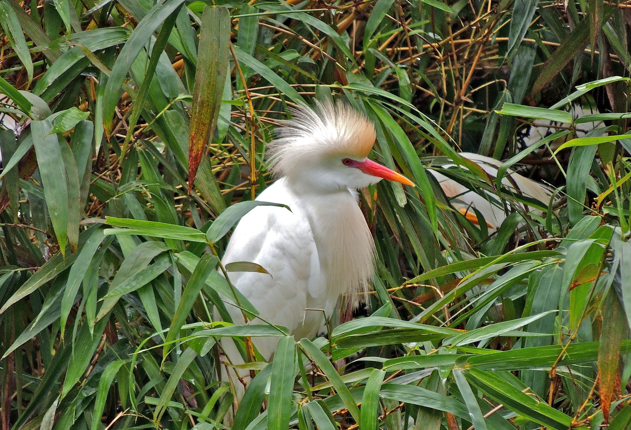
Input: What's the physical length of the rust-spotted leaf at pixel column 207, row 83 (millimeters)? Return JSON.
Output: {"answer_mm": 200}
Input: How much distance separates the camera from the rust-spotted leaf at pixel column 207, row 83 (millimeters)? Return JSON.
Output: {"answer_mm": 1002}
